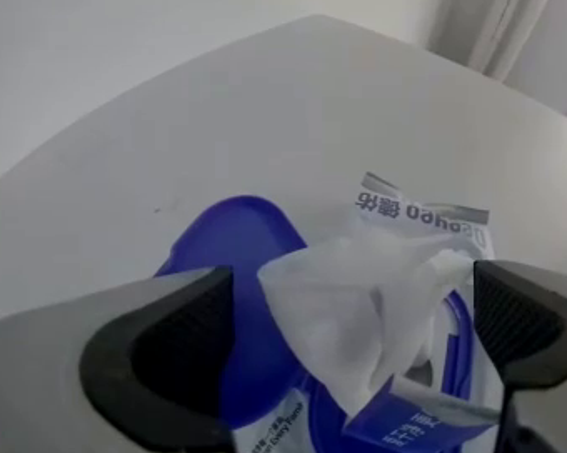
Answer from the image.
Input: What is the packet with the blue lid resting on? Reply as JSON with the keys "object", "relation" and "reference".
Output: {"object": "packet with the blue lid", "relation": "on", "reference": "pale tabletop"}
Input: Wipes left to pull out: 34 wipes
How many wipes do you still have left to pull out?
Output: There are 34 wipes left to pull out.
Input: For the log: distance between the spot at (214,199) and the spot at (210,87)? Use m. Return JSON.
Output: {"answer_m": 0.143}
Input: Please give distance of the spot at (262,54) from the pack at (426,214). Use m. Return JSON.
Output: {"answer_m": 0.283}
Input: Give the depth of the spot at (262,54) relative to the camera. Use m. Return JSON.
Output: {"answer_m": 0.279}
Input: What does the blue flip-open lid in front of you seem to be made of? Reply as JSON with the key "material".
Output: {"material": "plastic"}
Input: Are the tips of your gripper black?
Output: Yes, they're black.
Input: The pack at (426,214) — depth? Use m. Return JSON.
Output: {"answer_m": 0.139}
